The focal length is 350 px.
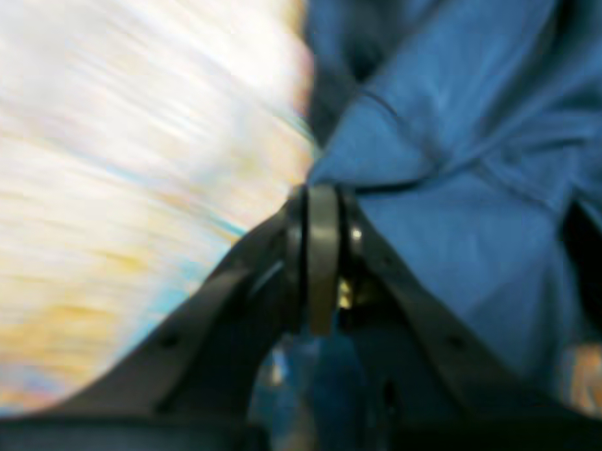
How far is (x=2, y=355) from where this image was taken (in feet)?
0.51

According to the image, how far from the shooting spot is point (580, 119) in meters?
0.22

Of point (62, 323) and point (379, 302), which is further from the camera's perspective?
point (62, 323)

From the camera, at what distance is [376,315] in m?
0.08

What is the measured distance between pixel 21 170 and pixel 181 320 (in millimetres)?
154

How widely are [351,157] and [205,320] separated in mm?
130

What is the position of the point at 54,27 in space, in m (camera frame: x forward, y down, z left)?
(0.183, -0.099, 0.123)

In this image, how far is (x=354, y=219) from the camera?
0.321 feet

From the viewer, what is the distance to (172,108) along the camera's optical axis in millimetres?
187

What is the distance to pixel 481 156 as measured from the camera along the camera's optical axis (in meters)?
0.21

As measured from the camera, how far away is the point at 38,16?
0.18 metres

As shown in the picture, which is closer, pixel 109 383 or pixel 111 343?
pixel 109 383

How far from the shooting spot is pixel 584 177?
0.22 m

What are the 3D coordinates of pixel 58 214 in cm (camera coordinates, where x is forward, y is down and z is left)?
(16.9, -0.5, 11.2)

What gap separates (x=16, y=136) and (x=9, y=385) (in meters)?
0.11

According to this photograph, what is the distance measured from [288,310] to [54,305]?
12.5 cm

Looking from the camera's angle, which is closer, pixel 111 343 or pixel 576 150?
pixel 111 343
